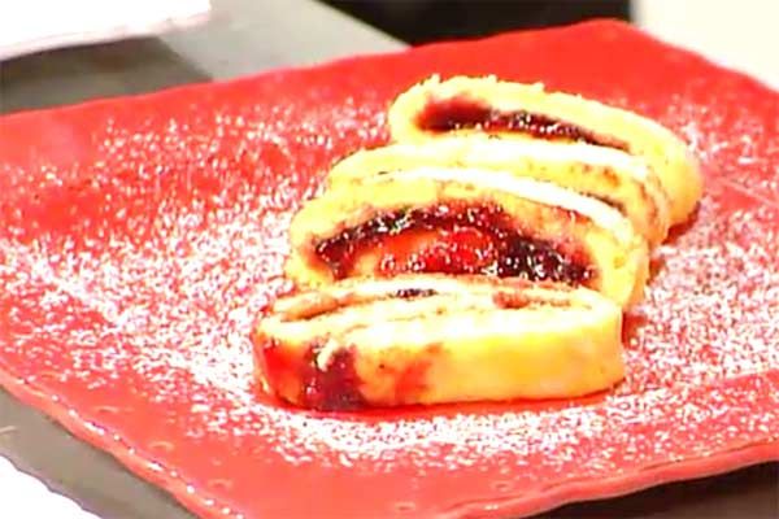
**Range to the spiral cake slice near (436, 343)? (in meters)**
0.717 meters.

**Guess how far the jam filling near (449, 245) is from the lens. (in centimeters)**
76.4 centimeters.

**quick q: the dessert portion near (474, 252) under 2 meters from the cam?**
Yes.

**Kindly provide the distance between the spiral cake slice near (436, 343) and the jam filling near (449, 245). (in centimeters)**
5.2 centimeters.

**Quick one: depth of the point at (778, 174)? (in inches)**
33.9 inches.

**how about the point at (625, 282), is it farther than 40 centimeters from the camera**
Yes.

